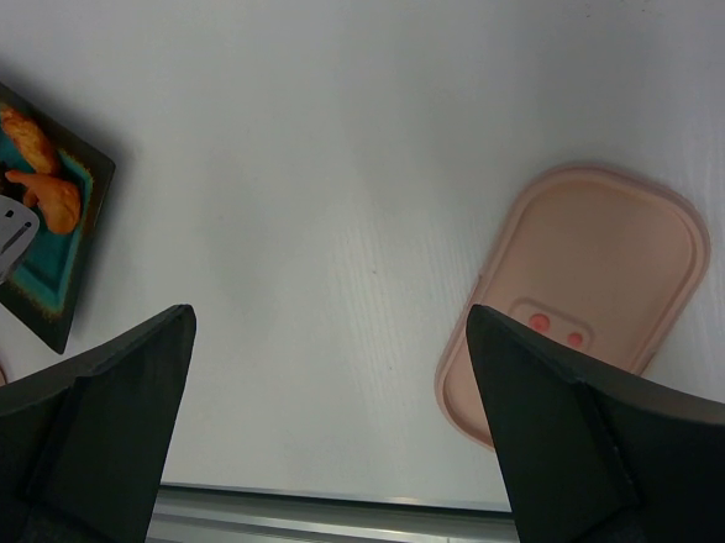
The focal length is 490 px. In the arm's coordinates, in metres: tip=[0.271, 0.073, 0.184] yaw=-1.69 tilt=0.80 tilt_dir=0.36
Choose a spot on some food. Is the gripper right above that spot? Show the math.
Food: pixel (56, 196)
Going straight down, the gripper lands at: (451, 238)
Gap right in the picture ~ -0.317 m
Gap up in the picture ~ 0.022 m
Picture right, in the arm's axes = (cos(yaw), sin(yaw)) = (cos(-1.69), sin(-1.69)) = (-0.119, -0.993)
Picture up, in the arm's axes = (-sin(yaw), cos(yaw)) = (0.993, -0.119)
Move = gap right * picture right + gap up * picture up = -0.317 * (-0.119, -0.993) + 0.022 * (0.993, -0.119) = (0.060, 0.312) m
Goal = tip + move = (0.271, 0.073) + (0.060, 0.312) = (0.331, 0.385) m
Distance to move = sqrt(0.060**2 + 0.312**2) = 0.318 m
Lined up (within 0.02 m)? 0.318 >= 0.02, so no
